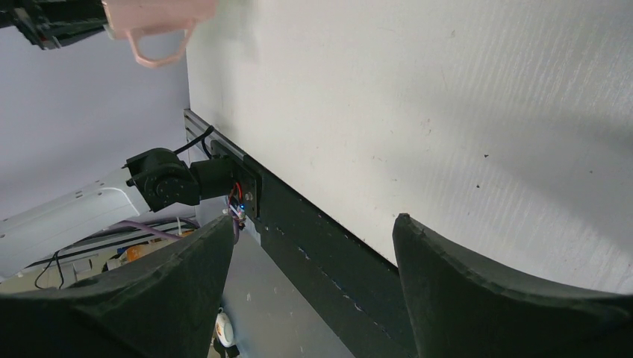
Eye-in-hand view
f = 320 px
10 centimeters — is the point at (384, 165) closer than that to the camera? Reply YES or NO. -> NO
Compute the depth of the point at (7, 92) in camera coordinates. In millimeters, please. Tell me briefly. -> The estimated depth of the point at (7, 92) from the camera is 578 millimeters.
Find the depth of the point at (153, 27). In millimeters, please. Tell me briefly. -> The range from the camera to the point at (153, 27) is 357 millimeters.
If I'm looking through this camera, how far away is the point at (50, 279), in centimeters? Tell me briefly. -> The distance between the lens and the point at (50, 279) is 68.4 centimeters.
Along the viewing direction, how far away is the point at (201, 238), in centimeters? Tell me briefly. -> The point at (201, 238) appears at a camera distance of 10.9 centimeters.
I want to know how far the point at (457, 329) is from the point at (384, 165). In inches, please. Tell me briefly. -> The straight-line distance between the point at (457, 329) and the point at (384, 165) is 7.0 inches.
